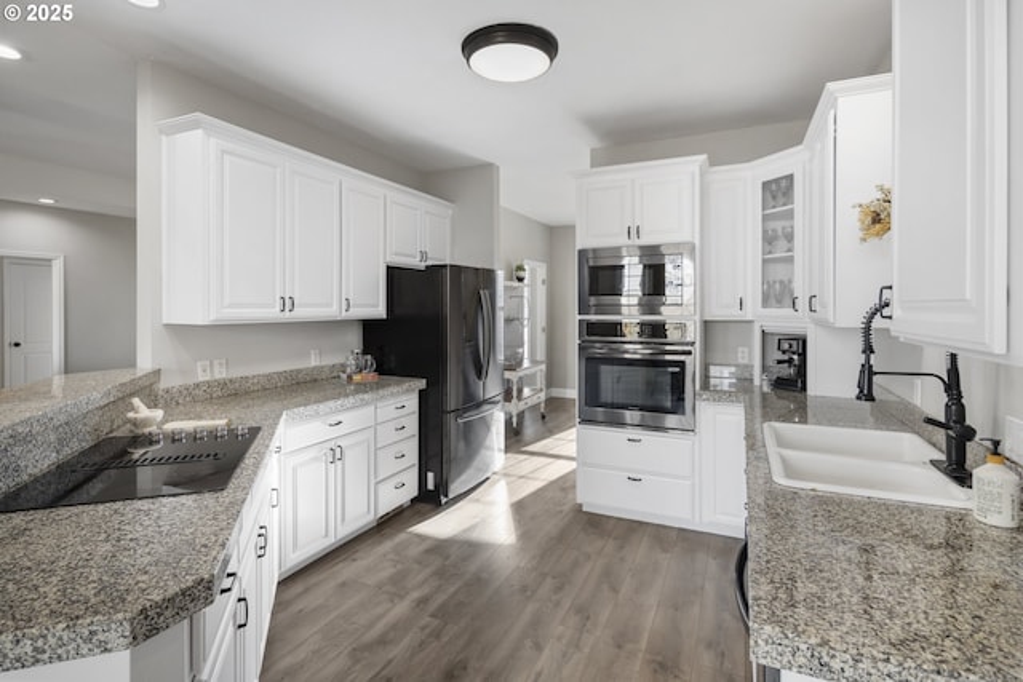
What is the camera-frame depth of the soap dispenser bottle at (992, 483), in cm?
111.7
